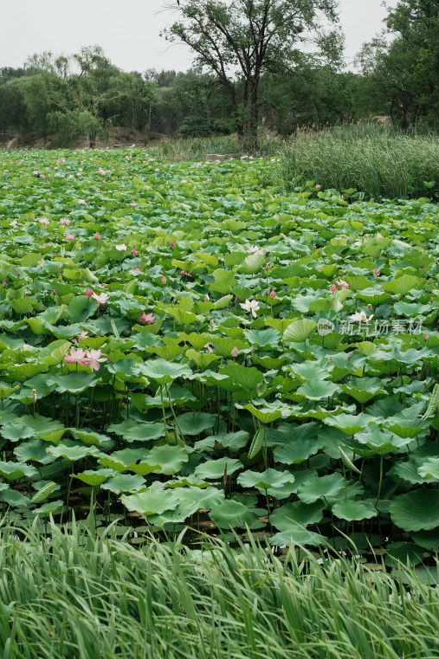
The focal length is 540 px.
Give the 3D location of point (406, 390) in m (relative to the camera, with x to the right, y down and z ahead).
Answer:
(0.74, 0.24, 2.12)

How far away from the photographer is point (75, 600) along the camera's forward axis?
1.30 meters

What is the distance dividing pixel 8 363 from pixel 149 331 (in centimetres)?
67

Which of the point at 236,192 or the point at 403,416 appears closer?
the point at 403,416

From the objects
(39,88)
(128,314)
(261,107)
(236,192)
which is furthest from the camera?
(39,88)

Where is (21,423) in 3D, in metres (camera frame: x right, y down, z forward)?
(-0.77, 0.36, 2.10)

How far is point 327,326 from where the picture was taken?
281 centimetres

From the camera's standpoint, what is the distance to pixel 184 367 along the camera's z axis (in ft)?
6.97

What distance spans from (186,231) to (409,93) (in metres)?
23.8

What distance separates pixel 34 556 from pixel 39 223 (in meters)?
4.96

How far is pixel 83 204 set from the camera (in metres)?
7.15

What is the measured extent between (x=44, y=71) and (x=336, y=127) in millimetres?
26857

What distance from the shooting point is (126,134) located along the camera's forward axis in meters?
45.4

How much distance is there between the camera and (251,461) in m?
2.01

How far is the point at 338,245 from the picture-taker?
438cm

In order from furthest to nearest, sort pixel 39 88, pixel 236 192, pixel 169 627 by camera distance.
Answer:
pixel 39 88 → pixel 236 192 → pixel 169 627

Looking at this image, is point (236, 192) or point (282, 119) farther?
point (282, 119)

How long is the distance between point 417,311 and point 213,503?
5.42 ft

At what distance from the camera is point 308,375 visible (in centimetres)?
214

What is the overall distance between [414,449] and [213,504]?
69 centimetres

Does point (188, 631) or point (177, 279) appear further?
point (177, 279)

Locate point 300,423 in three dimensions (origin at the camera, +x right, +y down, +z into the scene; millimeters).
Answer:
(328, 376, 2164)

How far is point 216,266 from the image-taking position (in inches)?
166
